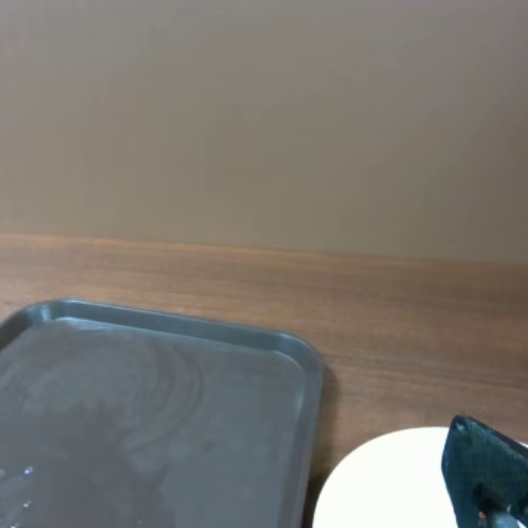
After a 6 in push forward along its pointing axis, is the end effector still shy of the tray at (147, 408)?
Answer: yes
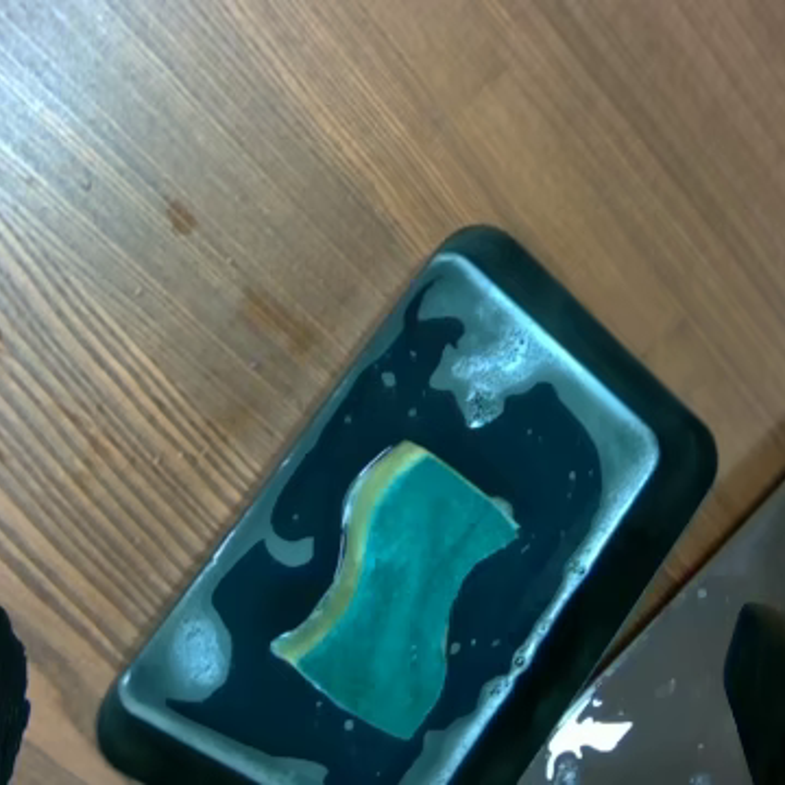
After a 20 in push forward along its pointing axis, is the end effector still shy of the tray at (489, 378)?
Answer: no
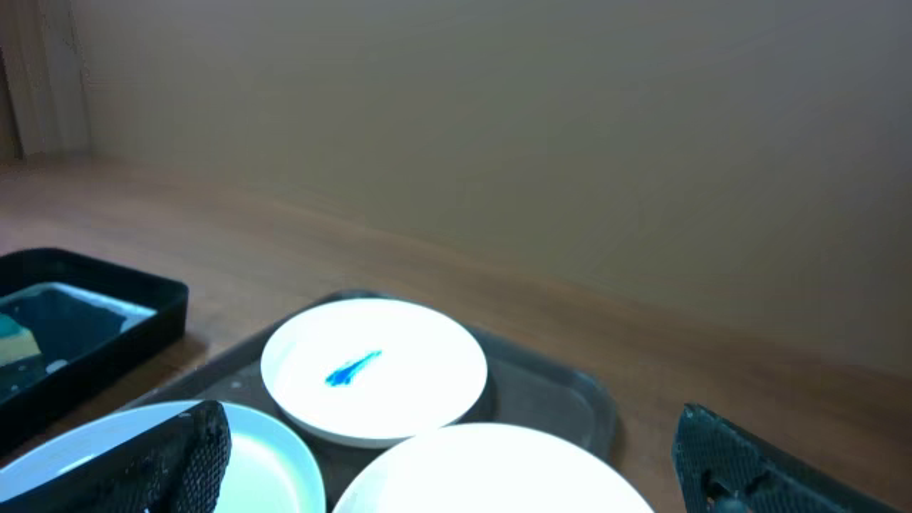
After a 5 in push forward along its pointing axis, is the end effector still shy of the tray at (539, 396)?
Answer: yes
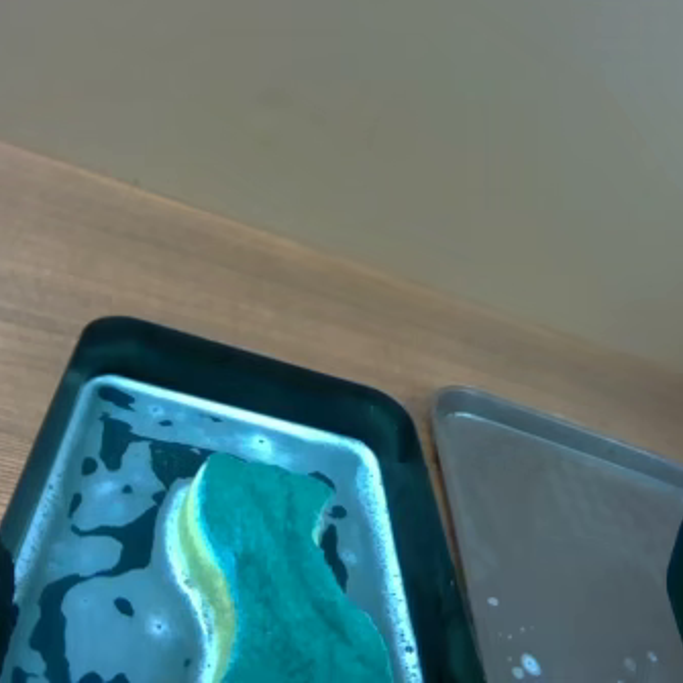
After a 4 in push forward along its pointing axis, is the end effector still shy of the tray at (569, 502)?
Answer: yes
